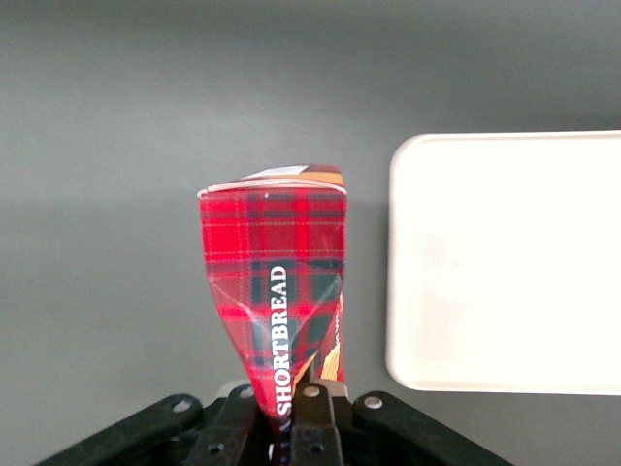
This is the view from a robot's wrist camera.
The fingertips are 23.3 centimeters off the tabletop.
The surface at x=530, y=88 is 0.0 centimeters above the tabletop.
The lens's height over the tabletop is 38.4 centimeters.
